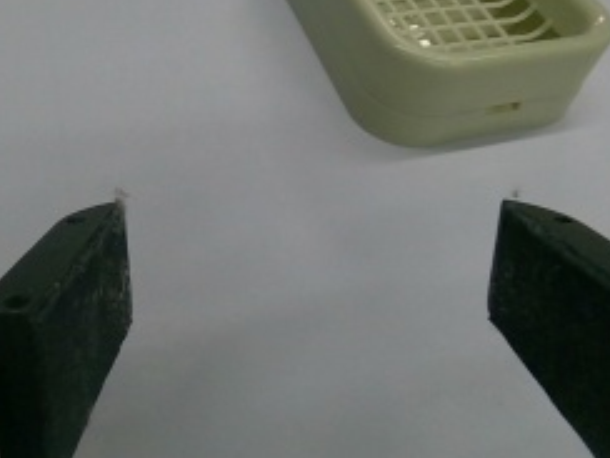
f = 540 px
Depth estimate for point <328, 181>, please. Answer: The camera depth at point <328, 181> is 0.166 meters.
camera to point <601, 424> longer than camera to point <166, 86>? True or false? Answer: False.
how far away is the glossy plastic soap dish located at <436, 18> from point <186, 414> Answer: Between point <186, 414> and the glossy plastic soap dish located at <436, 18>, the distance is 0.159 meters.
